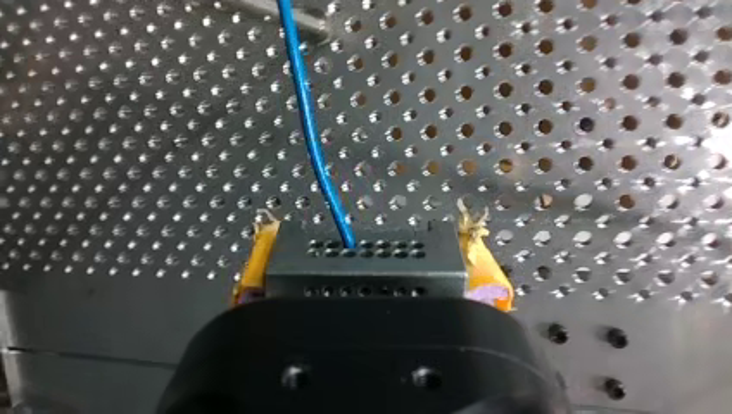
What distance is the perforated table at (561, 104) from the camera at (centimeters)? 26.8
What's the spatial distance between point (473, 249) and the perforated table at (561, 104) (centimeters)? 17.8
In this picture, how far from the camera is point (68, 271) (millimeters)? 384
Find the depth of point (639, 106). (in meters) 0.256
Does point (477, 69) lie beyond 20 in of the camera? No
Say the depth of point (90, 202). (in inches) 14.4
